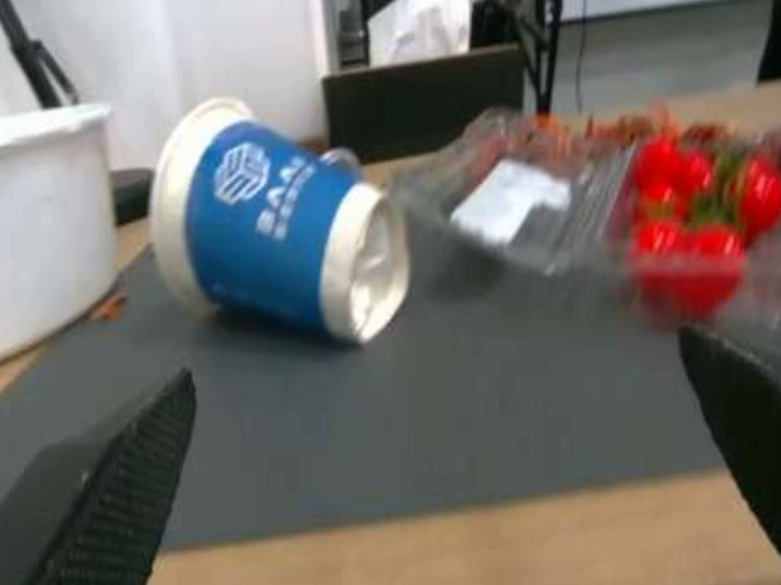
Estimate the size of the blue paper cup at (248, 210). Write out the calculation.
Physical size ≈ 13.0 cm
Edges: (153, 189), (405, 245)
Size in pixels = √((405 − 153)² + (245 − 189)²) = 258 px
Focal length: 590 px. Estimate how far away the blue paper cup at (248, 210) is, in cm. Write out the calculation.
Distance = focal length × physical size ÷ size in pixels = 590 × 13.0 ÷ 258 = 29.7 cm
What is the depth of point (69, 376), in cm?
30.5
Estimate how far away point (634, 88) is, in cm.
277.3
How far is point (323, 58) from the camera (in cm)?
71.6
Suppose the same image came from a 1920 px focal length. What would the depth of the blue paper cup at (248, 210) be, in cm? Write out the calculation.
Distance = focal length × physical size ÷ size in pixels = 1920 × 13.0 ÷ 258 = 96.7 cm
